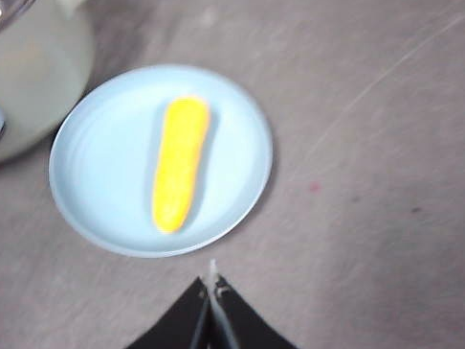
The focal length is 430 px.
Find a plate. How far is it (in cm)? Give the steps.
Pixel: (103, 156)
Opposite edges: (50, 161), (271, 161)
Size in the image = 271 - 50 = 221 px
Physical size ~ 20.1 cm
Distance = focal length * physical size / size in the image = 430 * 20.1 / 221 = 39.1 cm
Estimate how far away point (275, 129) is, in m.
0.433
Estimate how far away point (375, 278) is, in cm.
36.0
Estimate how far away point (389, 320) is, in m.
0.344
